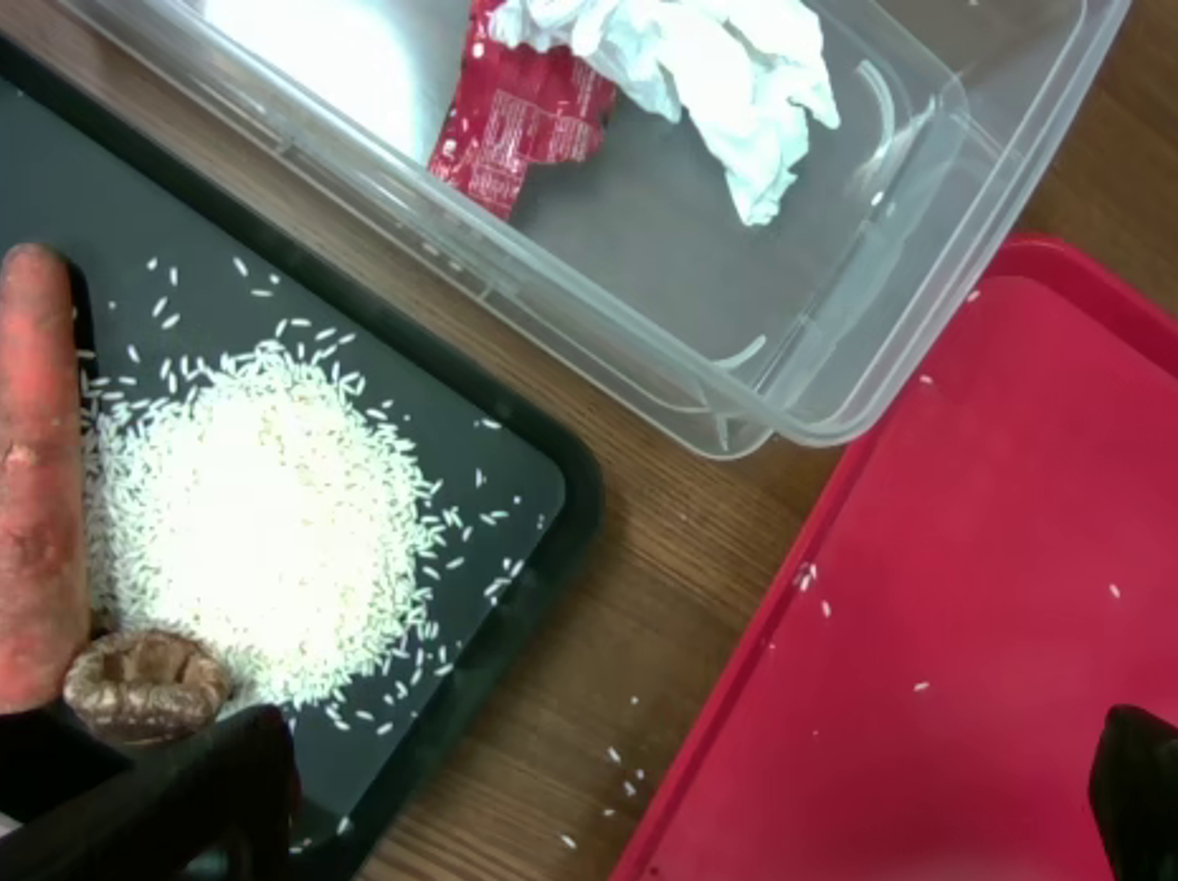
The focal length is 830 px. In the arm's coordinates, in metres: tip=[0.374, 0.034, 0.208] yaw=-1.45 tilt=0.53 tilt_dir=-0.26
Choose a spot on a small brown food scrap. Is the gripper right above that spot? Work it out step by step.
Small brown food scrap: pixel (145, 687)
Where the gripper would land: (575, 564)
Error right in the image ≈ -0.133 m
Error up in the image ≈ -0.035 m
Image right, in the arm's axes = (cos(yaw), sin(yaw)) = (cos(-1.45), sin(-1.45)) = (0.121, -0.993)
Image up, in the arm's axes = (-sin(yaw), cos(yaw)) = (0.993, 0.121)
Move = error right · image right + error up · image up = -0.133 · (0.121, -0.993) + (-0.035) · (0.993, 0.121) = (-0.051, 0.128) m
Goal = tip + move = (0.374, 0.034) + (-0.051, 0.128) = (0.323, 0.162) m
Distance to move = √((-0.051)² + 0.128²) = 0.138 m
Lined up (within 0.02 m)? 0.138 ≥ 0.02, so no
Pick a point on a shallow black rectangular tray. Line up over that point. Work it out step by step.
Shallow black rectangular tray: pixel (21, 165)
Where the gripper would land: (575, 564)
Error right in the image ≈ -0.185 m
Error up in the image ≈ 0.133 m
Image right, in the arm's axes = (cos(yaw), sin(yaw)) = (cos(-1.45), sin(-1.45)) = (0.121, -0.993)
Image up, in the arm's axes = (-sin(yaw), cos(yaw)) = (0.993, 0.121)
Move = error right · image right + error up · image up = -0.185 · (0.121, -0.993) + 0.133 · (0.993, 0.121) = (0.110, 0.200) m
Goal = tip + move = (0.374, 0.034) + (0.110, 0.200) = (0.484, 0.234) m
Distance to move = √(0.110² + 0.200²) = 0.228 m
Already lined up (within 0.02 m)? 0.228 ≥ 0.02, so no
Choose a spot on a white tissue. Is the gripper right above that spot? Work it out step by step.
White tissue: pixel (718, 59)
Where the gripper would land: (575, 564)
Error right in the image ≈ 0.045 m
Error up in the image ≈ 0.182 m
Image right, in the arm's axes = (cos(yaw), sin(yaw)) = (cos(-1.45), sin(-1.45)) = (0.121, -0.993)
Image up, in the arm's axes = (-sin(yaw), cos(yaw)) = (0.993, 0.121)
Move = error right · image right + error up · image up = 0.045 · (0.121, -0.993) + 0.182 · (0.993, 0.121) = (0.186, -0.023) m
Goal = tip + move = (0.374, 0.034) + (0.186, -0.023) = (0.560, 0.011) m
Distance to move = √(0.186² + (-0.023)²) = 0.187 m
Lined up (within 0.02 m)? 0.187 ≥ 0.02, so no
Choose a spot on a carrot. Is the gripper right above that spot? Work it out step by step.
Carrot: pixel (16, 611)
Where the gripper would land: (575, 564)
Error right in the image ≈ -0.165 m
Error up in the image ≈ -0.010 m
Image right, in the arm's axes = (cos(yaw), sin(yaw)) = (cos(-1.45), sin(-1.45)) = (0.121, -0.993)
Image up, in the arm's axes = (-sin(yaw), cos(yaw)) = (0.993, 0.121)
Move = error right · image right + error up · image up = -0.165 · (0.121, -0.993) + (-0.010) · (0.993, 0.121) = (-0.030, 0.163) m
Goal = tip + move = (0.374, 0.034) + (-0.030, 0.163) = (0.344, 0.197) m
Distance to move = √((-0.030)² + 0.163²) = 0.166 m
Lined up (within 0.02 m)? 0.166 ≥ 0.02, so no
